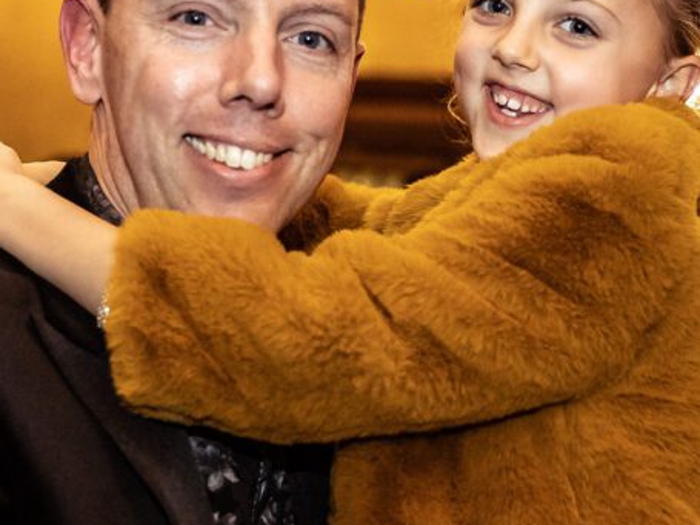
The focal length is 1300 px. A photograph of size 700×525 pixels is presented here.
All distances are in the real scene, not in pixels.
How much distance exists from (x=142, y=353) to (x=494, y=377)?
0.36m

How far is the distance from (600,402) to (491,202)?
26 cm

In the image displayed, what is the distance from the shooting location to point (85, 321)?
125 cm

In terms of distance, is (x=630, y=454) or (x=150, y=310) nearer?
(x=150, y=310)

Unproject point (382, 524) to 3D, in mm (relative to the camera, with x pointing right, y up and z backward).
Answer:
(33, -268, -1330)

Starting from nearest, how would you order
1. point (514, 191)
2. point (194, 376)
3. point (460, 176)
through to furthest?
point (194, 376) → point (514, 191) → point (460, 176)

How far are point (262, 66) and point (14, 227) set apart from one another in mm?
292

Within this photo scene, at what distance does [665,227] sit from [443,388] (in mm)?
328

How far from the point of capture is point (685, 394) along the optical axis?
4.85ft

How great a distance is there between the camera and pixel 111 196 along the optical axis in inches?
56.6

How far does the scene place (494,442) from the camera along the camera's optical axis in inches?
55.3

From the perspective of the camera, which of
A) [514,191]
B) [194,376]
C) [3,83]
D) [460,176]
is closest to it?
[194,376]

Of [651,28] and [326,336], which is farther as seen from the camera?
[651,28]

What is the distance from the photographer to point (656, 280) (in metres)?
1.40

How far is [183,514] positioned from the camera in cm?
116

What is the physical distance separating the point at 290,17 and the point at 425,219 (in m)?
0.28

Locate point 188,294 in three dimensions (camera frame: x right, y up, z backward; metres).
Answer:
(-0.15, -0.03, -1.17)

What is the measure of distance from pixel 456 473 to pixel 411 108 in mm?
7419

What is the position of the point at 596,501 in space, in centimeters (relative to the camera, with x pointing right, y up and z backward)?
(27, -26, -140)

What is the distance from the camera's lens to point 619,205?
4.54 ft

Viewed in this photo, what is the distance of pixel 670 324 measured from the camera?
1.48m

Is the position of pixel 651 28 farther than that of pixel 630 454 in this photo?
Yes

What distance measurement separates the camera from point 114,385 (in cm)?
118
